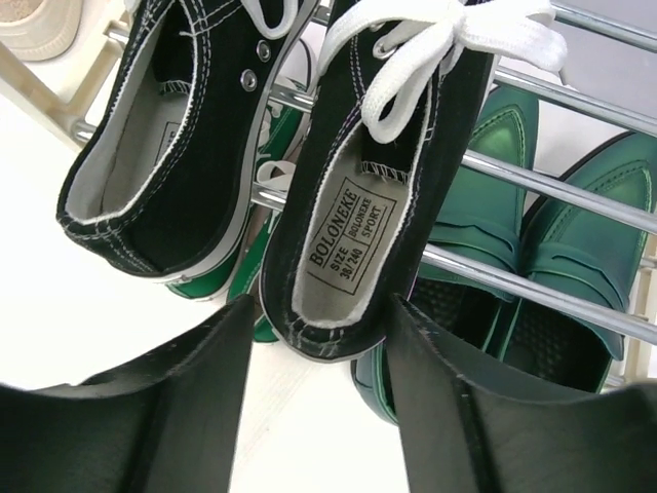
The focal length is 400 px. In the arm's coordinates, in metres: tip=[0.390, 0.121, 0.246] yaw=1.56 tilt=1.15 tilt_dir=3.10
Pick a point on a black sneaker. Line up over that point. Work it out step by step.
Black sneaker: at (156, 194)
Where the gripper would land: (318, 304)
Offset right in the picture: about -0.053 m
Offset up in the picture: about 0.030 m
Picture right, in the arm's axes = (cos(yaw), sin(yaw)) = (cos(1.56), sin(1.56)) = (0.011, 1.000)
Picture up, in the arm's axes = (-sin(yaw), cos(yaw)) = (-1.000, 0.011)
Move = offset right * picture right + offset up * picture up = -0.053 * (0.011, 1.000) + 0.030 * (-1.000, 0.011) = (-0.031, -0.053) m
Target = tip + move = (0.390, 0.121) + (-0.031, -0.053) = (0.359, 0.068) m
Distance to move = sqrt((-0.031)^2 + (-0.053)^2) = 0.061 m
Lined up before moving (within 0.02 m)? 0.061 >= 0.02, so no
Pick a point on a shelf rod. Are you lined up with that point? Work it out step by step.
Shelf rod: at (619, 323)
Where the gripper would land: (318, 304)
Offset right in the picture: about 0.148 m
Offset up in the picture: about -0.002 m
Picture right, in the arm's axes = (cos(yaw), sin(yaw)) = (cos(1.56), sin(1.56)) = (0.011, 1.000)
Picture up, in the arm's axes = (-sin(yaw), cos(yaw)) = (-1.000, 0.011)
Move = offset right * picture right + offset up * picture up = 0.148 * (0.011, 1.000) + (-0.002) * (-1.000, 0.011) = (0.004, 0.148) m
Target = tip + move = (0.390, 0.121) + (0.004, 0.148) = (0.394, 0.269) m
Distance to move = sqrt(0.004^2 + 0.148^2) = 0.148 m
Lined up (within 0.02 m)? 0.148 >= 0.02, so no
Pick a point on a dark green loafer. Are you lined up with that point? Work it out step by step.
Dark green loafer: at (580, 254)
Where the gripper would land: (318, 304)
Offset right in the picture: about 0.199 m
Offset up in the picture: about 0.057 m
Picture right, in the arm's axes = (cos(yaw), sin(yaw)) = (cos(1.56), sin(1.56)) = (0.011, 1.000)
Picture up, in the arm's axes = (-sin(yaw), cos(yaw)) = (-1.000, 0.011)
Move = offset right * picture right + offset up * picture up = 0.199 * (0.011, 1.000) + 0.057 * (-1.000, 0.011) = (-0.055, 0.200) m
Target = tip + move = (0.390, 0.121) + (-0.055, 0.200) = (0.335, 0.321) m
Distance to move = sqrt((-0.055)^2 + 0.200^2) = 0.207 m
Lined up (within 0.02 m)? 0.207 >= 0.02, so no
